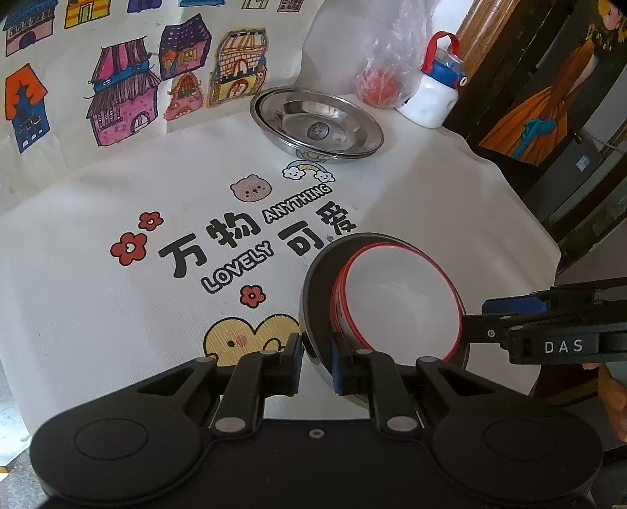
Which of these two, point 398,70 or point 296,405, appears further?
point 398,70

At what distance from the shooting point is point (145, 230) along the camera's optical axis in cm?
21.1

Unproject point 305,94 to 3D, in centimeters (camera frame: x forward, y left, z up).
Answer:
(35.8, 1.6, 24.5)

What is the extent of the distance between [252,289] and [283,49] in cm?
31.3

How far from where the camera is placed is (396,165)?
0.38 metres

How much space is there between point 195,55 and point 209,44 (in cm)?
1.9

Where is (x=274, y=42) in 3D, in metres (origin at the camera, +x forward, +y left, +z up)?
(0.281, 0.052, 0.284)

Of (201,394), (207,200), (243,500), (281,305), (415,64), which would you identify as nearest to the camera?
(243,500)

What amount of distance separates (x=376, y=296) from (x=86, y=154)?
0.30m

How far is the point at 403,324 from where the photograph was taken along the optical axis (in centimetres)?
17.7

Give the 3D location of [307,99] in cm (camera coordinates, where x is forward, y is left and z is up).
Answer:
(35.9, 1.2, 23.7)

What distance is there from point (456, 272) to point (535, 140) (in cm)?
105.9

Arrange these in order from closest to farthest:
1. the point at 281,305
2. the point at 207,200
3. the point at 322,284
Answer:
1. the point at 322,284
2. the point at 281,305
3. the point at 207,200

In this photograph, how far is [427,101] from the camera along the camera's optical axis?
0.44 m

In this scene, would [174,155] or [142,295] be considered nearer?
[142,295]

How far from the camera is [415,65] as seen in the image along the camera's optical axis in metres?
0.37

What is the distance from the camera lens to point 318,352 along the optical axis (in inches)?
5.84

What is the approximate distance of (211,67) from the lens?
0.832 ft

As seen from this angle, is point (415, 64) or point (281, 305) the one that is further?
point (415, 64)

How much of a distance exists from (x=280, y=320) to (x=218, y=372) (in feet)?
0.39

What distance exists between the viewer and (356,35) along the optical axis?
0.36 m

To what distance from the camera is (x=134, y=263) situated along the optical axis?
0.637ft
